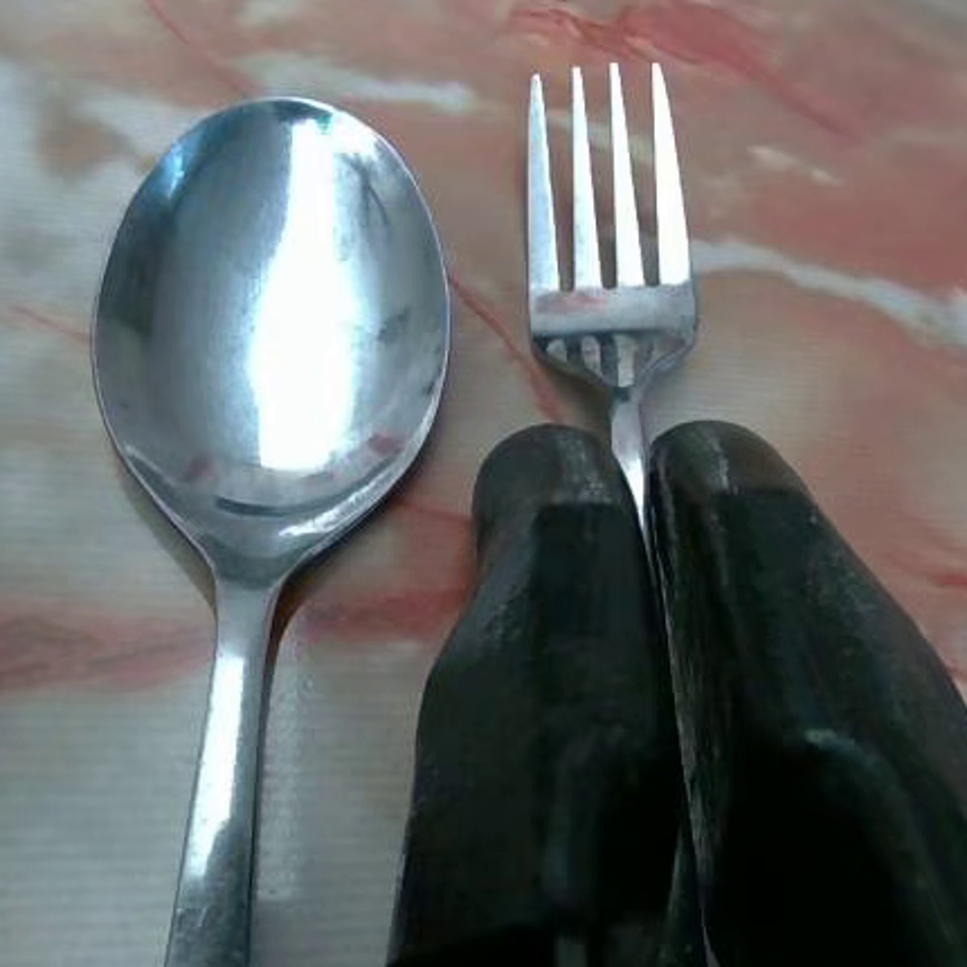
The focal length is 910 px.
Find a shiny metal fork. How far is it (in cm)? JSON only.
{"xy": [617, 336], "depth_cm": 13.5}
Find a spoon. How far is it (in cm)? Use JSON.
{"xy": [273, 331], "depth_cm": 12.0}
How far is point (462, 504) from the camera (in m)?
0.111
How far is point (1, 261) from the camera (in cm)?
11.4
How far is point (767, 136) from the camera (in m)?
0.164
